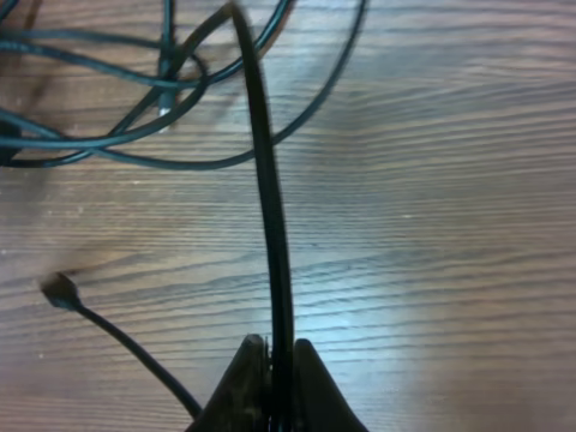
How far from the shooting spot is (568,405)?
0.816ft

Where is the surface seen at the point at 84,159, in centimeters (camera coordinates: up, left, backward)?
(3.4, 12.1, -22.9)

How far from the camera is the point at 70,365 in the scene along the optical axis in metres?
0.286

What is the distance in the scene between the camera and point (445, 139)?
203 millimetres

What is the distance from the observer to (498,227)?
21.5cm

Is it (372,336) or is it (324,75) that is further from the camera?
(372,336)

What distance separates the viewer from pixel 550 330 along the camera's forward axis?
0.764ft

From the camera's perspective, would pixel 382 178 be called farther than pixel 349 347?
No

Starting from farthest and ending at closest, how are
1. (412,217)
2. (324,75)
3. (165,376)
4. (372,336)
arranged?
(165,376) → (372,336) → (412,217) → (324,75)

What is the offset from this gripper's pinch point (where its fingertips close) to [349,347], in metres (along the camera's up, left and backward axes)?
(-0.051, -0.041, -0.158)

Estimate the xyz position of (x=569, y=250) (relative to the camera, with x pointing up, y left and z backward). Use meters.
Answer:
(-0.019, -0.157, -0.215)

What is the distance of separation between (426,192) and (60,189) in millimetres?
217

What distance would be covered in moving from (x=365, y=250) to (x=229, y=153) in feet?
0.316

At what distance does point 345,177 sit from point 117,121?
0.132 meters

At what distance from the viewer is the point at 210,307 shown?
0.835 feet

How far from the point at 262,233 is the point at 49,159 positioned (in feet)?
0.443

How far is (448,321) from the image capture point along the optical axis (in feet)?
0.782

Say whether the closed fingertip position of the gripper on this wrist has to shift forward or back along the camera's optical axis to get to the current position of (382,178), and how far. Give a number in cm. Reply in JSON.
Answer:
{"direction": "forward", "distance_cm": 11.9}

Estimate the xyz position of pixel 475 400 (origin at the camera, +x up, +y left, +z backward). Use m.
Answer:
(-0.121, -0.124, -0.256)

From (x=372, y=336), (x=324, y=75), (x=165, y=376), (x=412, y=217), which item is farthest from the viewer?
(x=165, y=376)

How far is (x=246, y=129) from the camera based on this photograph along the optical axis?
0.699ft

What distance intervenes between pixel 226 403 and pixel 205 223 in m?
0.179

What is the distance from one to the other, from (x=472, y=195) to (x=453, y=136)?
3.5 centimetres

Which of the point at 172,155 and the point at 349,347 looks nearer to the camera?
the point at 172,155

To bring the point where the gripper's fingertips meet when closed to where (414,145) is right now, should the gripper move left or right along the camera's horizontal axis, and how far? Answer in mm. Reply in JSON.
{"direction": "right", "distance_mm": 67}

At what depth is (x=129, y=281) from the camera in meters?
0.255

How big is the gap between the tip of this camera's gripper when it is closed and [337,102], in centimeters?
14.5
